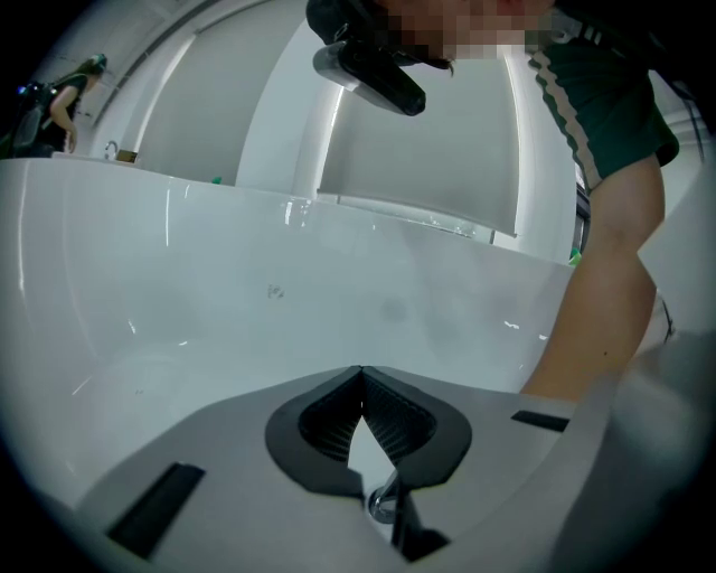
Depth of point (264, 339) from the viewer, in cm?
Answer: 34.2 cm
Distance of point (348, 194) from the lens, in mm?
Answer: 528 mm
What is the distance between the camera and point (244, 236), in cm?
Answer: 33.4 cm
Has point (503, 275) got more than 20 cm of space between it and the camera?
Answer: yes
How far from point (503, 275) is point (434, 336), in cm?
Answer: 17.4 cm
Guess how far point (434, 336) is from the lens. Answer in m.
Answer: 0.294 m
